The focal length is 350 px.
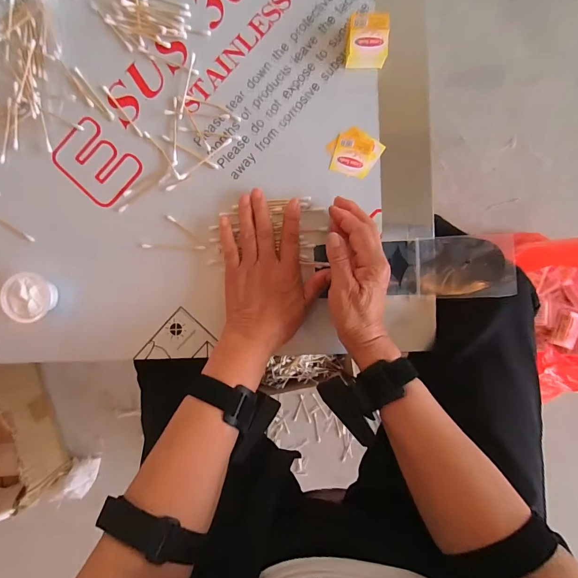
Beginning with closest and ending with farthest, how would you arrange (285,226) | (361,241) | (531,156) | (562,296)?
(361,241) < (285,226) < (562,296) < (531,156)

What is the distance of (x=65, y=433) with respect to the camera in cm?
83.3

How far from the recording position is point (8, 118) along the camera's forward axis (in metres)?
0.377

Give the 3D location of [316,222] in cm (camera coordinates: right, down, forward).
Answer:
(3.0, -7.5, 39.0)

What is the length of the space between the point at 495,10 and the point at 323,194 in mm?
726

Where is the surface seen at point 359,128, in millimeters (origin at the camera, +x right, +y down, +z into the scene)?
(78, -177, 384)

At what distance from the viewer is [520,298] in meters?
0.359

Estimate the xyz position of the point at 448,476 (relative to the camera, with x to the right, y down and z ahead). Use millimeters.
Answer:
(123, 144, 279)

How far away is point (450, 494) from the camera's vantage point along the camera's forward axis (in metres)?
0.275

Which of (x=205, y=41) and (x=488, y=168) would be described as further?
(x=488, y=168)

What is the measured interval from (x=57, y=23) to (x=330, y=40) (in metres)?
0.306

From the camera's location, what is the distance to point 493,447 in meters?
0.343

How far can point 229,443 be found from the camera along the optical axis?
12.40 inches

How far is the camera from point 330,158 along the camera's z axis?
0.390m

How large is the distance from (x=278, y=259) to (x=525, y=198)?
742mm

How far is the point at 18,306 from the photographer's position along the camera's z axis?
0.368m

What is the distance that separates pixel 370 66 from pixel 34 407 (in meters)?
0.915

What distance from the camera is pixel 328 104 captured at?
38.6cm

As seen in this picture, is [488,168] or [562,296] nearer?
[562,296]

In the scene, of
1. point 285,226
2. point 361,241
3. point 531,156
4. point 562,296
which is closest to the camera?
point 361,241

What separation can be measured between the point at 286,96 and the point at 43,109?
27.2cm

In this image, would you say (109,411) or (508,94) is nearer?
(508,94)

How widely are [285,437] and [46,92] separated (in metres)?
0.786
